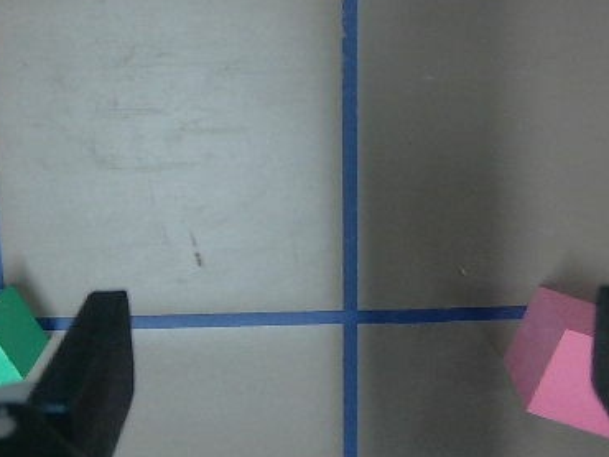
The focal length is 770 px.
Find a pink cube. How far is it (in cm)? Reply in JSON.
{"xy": [550, 352], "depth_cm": 47.7}
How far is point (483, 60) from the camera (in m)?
0.490
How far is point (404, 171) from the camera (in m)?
0.506
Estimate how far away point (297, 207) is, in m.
0.512
